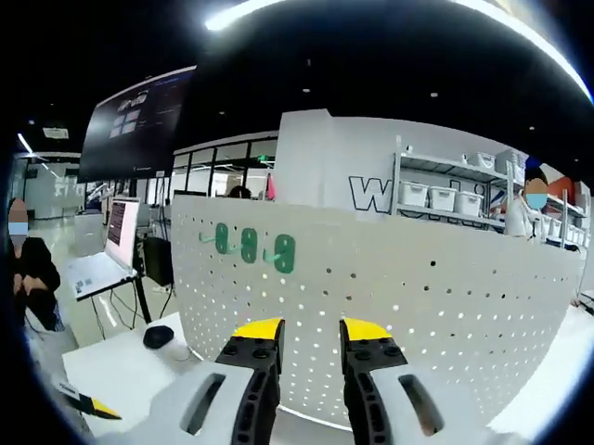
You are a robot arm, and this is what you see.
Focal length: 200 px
### Is the surface at (324,112) in excess of 6 meters from the lens? (Y/N)
N

### Is the curved board at pixel (418,315) in excess of 0.069 meters from the lens? (Y/N)
Y

### Is the surface at (149,183) in excess of 2 meters from the lens? (Y/N)
Y

### Is the surface at (327,172) in excess of 6 meters from the lens? (Y/N)
N

### Is the surface at (215,232) in excess of 0.2 meters from the lens? (Y/N)
Y

### Is the surface at (321,291) in excess of 0.5 meters from the lens? (Y/N)
N

### distance camera the surface at (174,224)
Roughly is fine.
0.3 meters

